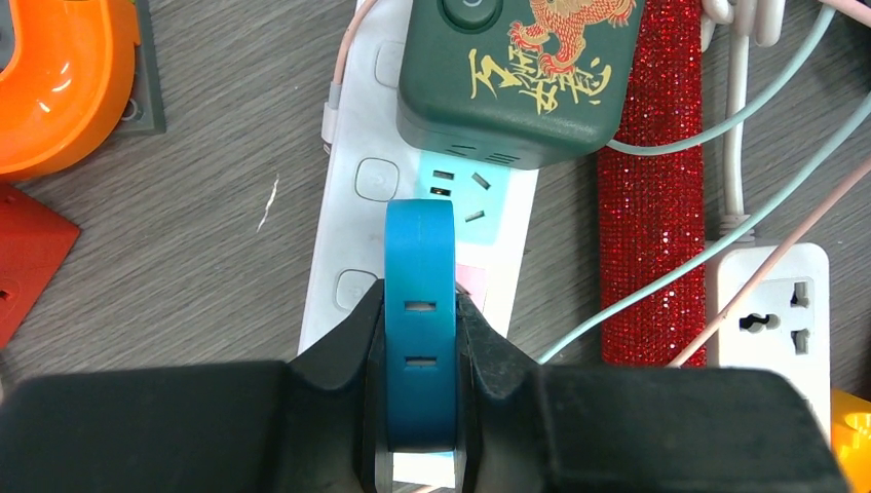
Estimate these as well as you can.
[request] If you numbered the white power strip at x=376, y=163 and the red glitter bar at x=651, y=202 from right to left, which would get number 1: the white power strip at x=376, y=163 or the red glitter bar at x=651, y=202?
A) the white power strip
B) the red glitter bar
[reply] B
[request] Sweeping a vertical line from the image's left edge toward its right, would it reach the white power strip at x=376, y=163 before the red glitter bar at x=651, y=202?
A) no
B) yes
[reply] B
